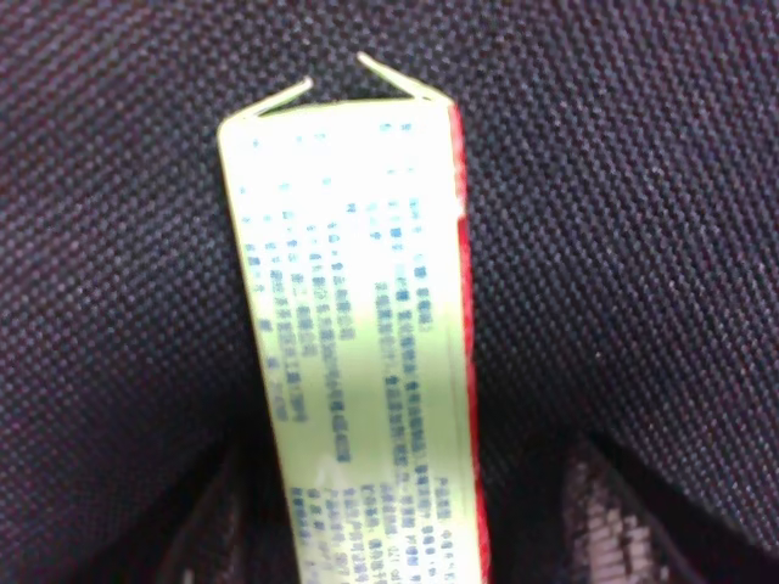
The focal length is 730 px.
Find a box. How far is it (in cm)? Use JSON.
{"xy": [354, 316], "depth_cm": 9.6}
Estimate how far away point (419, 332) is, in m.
0.097
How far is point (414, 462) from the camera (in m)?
0.104
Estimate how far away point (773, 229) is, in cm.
11.4
